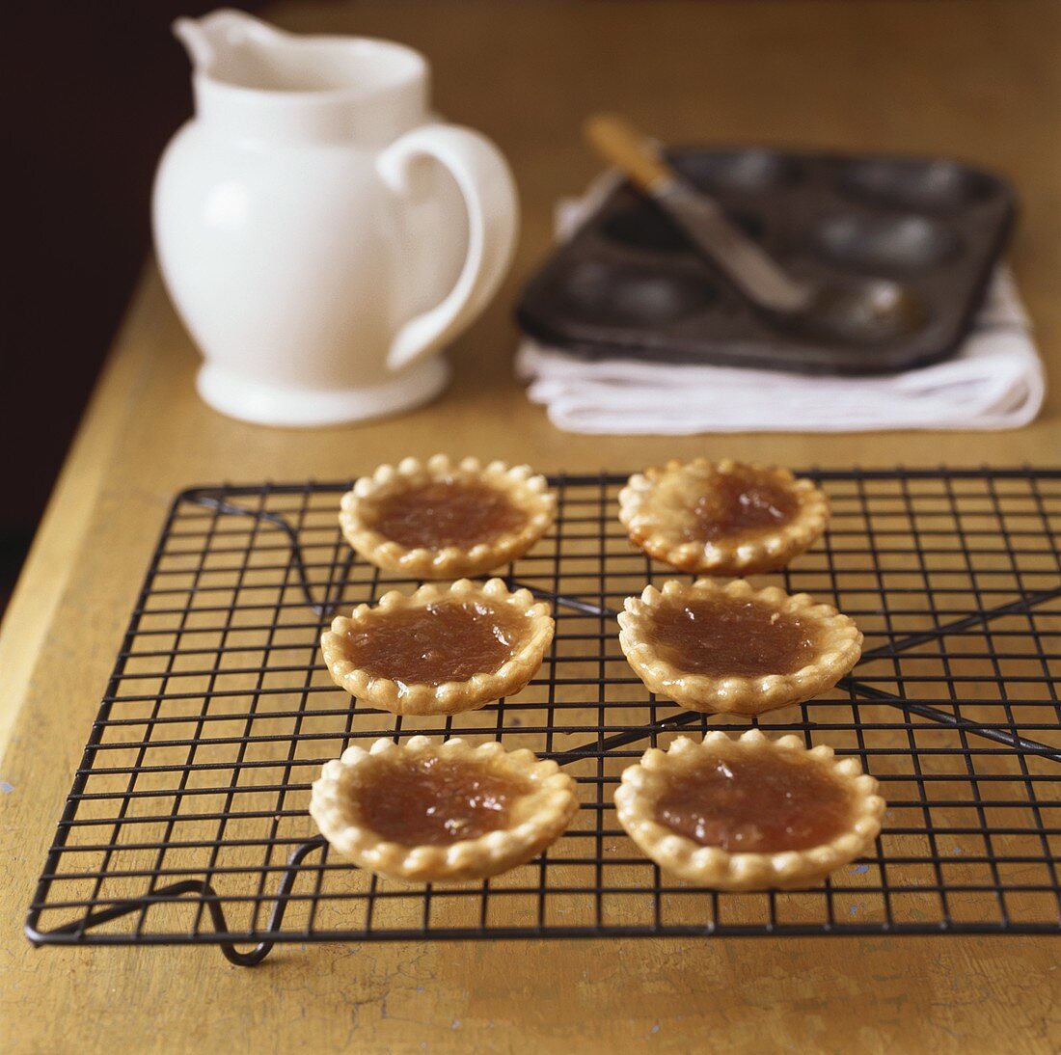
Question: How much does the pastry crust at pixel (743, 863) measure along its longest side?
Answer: 6.8 centimeters

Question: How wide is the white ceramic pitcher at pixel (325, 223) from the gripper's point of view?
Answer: 14.4 centimeters

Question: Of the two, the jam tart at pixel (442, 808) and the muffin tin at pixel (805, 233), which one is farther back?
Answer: the muffin tin

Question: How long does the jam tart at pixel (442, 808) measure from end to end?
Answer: 7.0 centimeters

